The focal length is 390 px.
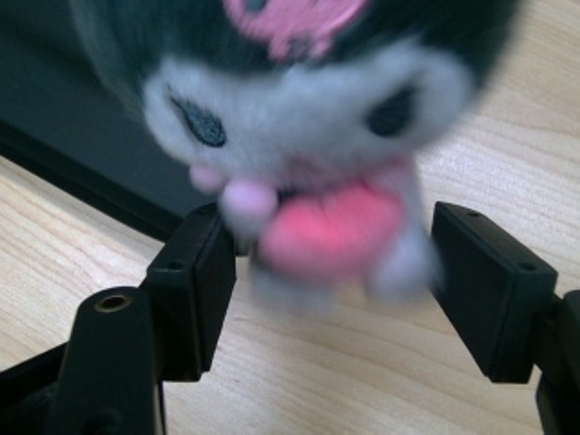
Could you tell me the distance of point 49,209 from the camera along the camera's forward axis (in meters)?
0.195

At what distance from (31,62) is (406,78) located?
20.8 cm

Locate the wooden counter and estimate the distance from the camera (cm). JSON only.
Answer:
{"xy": [551, 136], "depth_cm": 17.8}

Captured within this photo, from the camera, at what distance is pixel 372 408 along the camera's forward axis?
0.566 ft

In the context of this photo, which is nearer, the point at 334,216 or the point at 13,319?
the point at 334,216

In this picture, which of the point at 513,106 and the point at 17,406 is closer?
the point at 17,406

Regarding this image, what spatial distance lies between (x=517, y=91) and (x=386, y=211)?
144 mm

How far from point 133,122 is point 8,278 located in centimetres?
9.7

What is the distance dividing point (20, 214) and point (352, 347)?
172mm

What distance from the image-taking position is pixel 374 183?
85mm

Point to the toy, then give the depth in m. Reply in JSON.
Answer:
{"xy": [316, 136], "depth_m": 0.077}

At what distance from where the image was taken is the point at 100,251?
190 millimetres

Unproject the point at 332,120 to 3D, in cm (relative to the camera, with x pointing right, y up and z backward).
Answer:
(0.8, 1.9, -7.5)

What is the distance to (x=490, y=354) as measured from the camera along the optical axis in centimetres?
7.8

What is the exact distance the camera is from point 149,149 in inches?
7.59

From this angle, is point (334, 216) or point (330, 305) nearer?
point (334, 216)

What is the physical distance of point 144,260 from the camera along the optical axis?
0.617 ft

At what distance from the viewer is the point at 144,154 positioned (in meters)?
0.193

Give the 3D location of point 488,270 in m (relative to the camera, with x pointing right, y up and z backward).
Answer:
(0.041, -0.011, -0.079)
